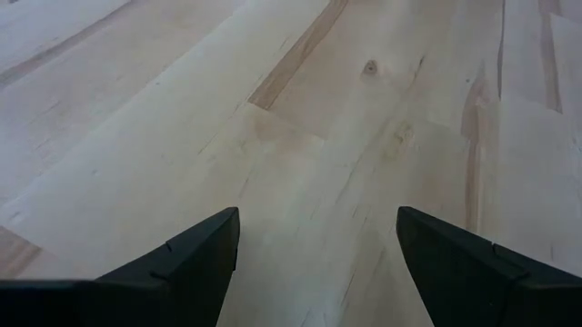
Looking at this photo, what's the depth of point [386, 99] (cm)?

16.8 centimetres

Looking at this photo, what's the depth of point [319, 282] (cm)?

10.9 centimetres

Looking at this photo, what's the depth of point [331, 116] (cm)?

15.3 centimetres

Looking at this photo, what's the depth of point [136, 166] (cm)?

11.9 centimetres

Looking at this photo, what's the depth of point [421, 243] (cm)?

9.1 centimetres

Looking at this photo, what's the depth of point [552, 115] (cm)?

19.1 centimetres

